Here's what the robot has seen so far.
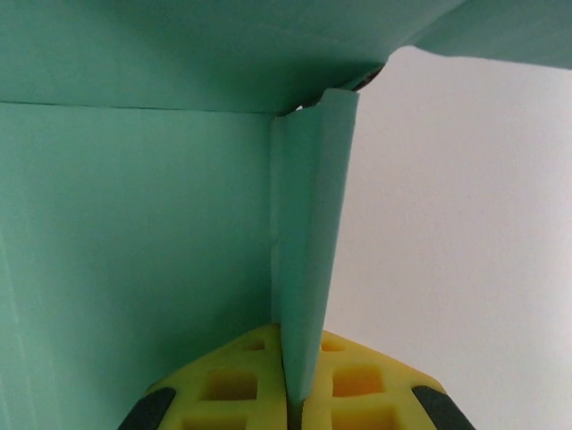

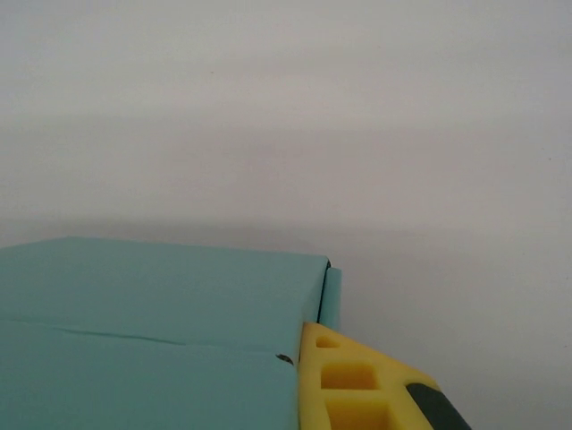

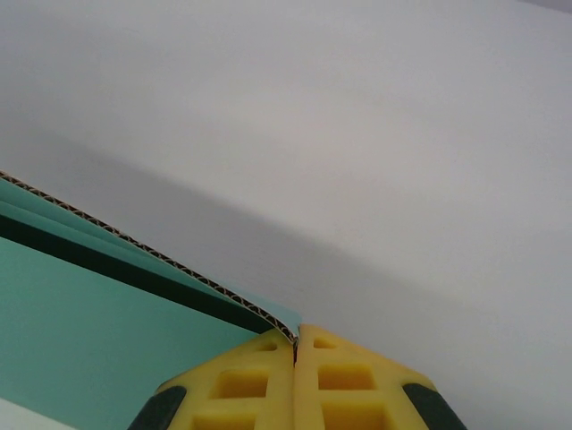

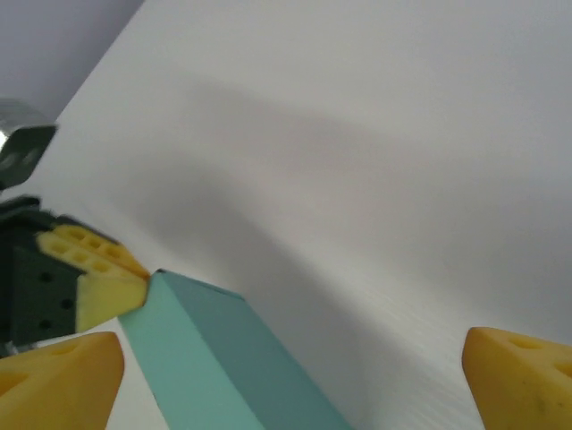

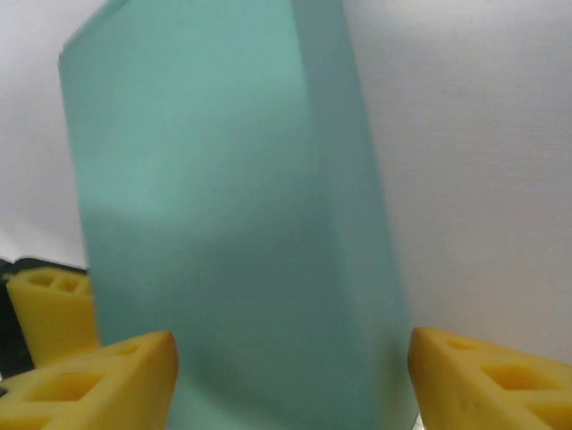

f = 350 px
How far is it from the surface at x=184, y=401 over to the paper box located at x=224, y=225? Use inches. 2.3 inches.
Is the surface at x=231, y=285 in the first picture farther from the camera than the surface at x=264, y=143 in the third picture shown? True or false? False.
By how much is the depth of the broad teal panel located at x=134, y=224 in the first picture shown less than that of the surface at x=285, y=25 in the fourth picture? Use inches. 12.9 inches.
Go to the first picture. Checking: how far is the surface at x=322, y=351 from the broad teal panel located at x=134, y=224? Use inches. 1.9 inches.
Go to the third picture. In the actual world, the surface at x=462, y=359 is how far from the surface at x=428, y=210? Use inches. 4.2 inches.
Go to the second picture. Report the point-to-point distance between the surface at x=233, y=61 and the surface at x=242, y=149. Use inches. 3.8 inches.
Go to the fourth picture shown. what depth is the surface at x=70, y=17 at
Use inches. 21.0 inches.
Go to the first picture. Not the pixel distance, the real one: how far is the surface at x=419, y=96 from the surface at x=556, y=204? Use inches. 4.0 inches.
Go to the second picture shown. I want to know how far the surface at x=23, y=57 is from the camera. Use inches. 13.0 inches.
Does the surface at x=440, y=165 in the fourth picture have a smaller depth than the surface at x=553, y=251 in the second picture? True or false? False.
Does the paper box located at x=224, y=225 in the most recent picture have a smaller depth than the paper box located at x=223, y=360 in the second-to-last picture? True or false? True.
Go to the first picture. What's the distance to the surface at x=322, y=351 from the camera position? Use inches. 3.0 inches.
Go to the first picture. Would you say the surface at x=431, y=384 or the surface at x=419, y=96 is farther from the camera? The surface at x=419, y=96.
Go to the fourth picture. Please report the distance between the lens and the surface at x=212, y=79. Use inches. 16.5 inches.
